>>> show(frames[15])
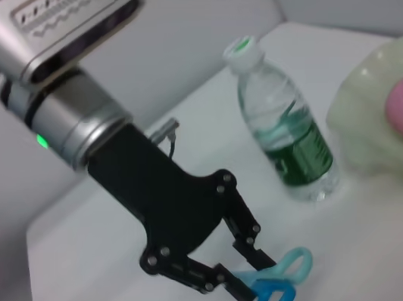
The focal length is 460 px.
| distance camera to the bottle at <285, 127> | 16.5 inches |
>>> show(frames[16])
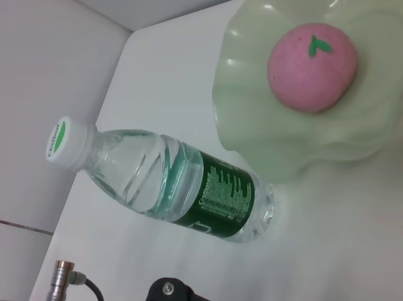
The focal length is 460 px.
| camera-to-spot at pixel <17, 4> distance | 26.1 inches |
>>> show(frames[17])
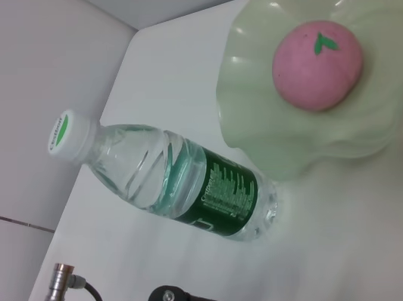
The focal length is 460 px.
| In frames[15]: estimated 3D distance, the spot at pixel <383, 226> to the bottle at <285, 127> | 4.9 inches |
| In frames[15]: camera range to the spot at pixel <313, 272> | 16.0 inches |
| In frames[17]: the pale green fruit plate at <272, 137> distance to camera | 14.0 inches |
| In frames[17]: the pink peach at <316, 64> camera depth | 12.7 inches |
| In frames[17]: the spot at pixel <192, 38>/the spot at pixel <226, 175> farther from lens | The spot at pixel <192, 38> |
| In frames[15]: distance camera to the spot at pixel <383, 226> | 15.8 inches |
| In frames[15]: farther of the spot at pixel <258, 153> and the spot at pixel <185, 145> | The spot at pixel <185, 145> |
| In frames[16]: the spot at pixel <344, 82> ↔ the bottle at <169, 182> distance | 5.8 inches |
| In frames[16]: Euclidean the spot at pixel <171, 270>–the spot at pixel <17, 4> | 17.7 inches |
